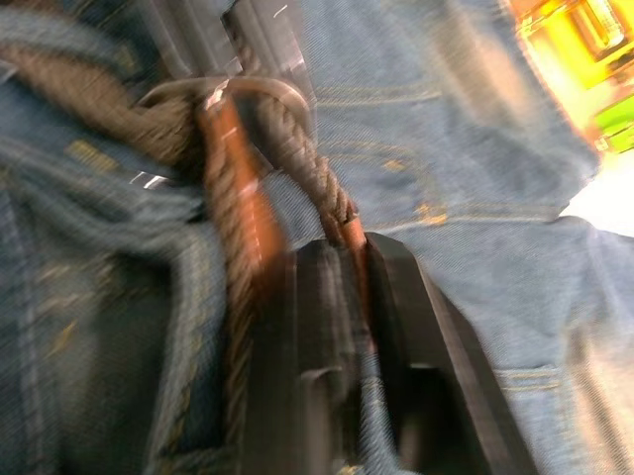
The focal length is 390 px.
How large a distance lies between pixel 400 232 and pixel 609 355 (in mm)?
172

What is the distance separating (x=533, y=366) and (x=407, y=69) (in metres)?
0.171

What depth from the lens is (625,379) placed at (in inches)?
9.26

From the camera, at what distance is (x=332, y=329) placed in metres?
0.063

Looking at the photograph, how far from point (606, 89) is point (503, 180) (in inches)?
11.35

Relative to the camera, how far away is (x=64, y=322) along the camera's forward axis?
8.7cm

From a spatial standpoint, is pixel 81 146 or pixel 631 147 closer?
pixel 81 146

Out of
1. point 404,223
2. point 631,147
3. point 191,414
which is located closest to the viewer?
point 191,414

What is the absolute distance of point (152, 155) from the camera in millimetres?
93

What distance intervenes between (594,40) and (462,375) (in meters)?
0.490

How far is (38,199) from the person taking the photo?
0.088 metres

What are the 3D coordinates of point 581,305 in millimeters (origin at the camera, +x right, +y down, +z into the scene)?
(154, 43, 221)

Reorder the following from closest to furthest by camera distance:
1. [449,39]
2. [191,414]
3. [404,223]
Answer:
[191,414]
[404,223]
[449,39]

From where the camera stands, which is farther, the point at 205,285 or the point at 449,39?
the point at 449,39

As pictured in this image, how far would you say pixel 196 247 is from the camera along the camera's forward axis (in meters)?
0.081

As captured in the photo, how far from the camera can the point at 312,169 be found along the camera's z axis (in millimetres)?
87

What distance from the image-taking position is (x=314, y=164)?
88 millimetres

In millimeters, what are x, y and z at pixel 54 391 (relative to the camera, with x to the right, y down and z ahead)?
(-56, 34, 82)

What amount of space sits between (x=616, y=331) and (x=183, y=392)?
268 mm

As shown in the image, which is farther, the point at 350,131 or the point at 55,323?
the point at 350,131

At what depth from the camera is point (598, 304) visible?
230mm

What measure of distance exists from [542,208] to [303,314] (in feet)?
0.708

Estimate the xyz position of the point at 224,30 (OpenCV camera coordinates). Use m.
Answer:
(-0.021, -0.047, 0.089)
